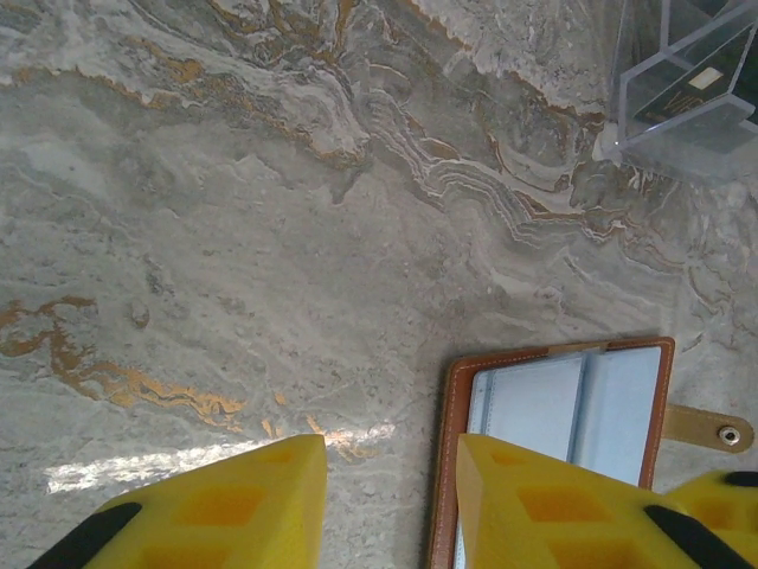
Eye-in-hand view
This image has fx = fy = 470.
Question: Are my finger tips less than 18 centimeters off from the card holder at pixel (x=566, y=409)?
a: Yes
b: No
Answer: a

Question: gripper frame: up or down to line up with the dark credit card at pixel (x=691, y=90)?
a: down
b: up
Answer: b

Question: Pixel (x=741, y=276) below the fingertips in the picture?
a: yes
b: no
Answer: b

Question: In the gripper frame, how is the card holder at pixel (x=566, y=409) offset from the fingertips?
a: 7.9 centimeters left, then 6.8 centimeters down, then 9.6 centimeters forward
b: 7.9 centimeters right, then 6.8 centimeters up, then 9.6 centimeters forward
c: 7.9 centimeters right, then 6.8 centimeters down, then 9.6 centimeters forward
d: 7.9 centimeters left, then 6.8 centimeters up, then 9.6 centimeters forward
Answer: c

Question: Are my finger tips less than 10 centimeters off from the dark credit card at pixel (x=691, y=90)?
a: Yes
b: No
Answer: b

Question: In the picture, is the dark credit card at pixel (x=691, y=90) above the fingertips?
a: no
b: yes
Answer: b

